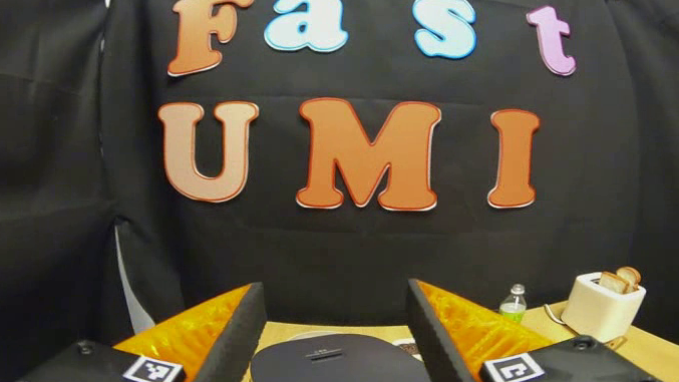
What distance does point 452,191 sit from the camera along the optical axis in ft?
2.67

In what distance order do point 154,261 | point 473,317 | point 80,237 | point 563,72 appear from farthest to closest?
point 154,261 → point 563,72 → point 80,237 → point 473,317

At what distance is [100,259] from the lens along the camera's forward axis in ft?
2.58

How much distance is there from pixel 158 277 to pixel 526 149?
4.089 ft

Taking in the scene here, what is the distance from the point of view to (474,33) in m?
0.76

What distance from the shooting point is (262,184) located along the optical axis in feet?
2.72

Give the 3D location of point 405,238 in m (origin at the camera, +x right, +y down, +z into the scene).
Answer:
(0.175, 0.145, 0.834)

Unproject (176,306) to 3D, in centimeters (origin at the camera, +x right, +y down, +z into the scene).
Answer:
(-57.4, 49.4, 98.6)

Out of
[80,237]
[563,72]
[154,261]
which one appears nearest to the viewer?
[80,237]

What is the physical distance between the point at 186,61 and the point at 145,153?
349mm

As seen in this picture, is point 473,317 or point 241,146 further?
point 241,146

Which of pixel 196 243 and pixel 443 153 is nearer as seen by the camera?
pixel 443 153

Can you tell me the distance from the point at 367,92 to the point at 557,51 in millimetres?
658

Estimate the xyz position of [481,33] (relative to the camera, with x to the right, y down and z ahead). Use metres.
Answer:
(0.424, -0.500, 0.758)

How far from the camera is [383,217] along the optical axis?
82.8cm

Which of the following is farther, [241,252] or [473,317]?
[241,252]

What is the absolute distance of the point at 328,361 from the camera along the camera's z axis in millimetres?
420

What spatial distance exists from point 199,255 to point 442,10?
109.2cm

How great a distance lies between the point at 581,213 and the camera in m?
0.81

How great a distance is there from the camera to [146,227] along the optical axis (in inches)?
35.68

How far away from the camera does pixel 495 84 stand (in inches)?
30.54

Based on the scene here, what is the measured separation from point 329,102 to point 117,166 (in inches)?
27.64

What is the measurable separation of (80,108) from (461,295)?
129.3 centimetres
